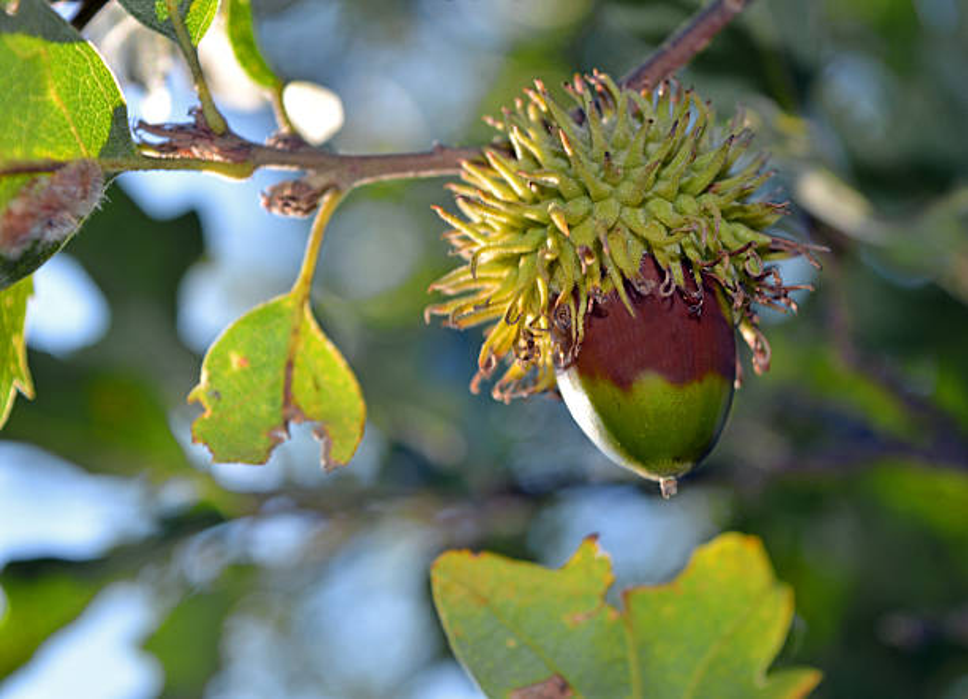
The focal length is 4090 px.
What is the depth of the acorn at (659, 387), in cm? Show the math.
Opposite edges: (665, 296), (666, 496)
Real size ≈ 2.1 cm
Size in pixels = √((666 − 665)² + (496 − 296)²) = 200 px
Depth = focal length × real size ÷ size in pixels = 4090 × 2.1 ÷ 200 = 42.9 cm
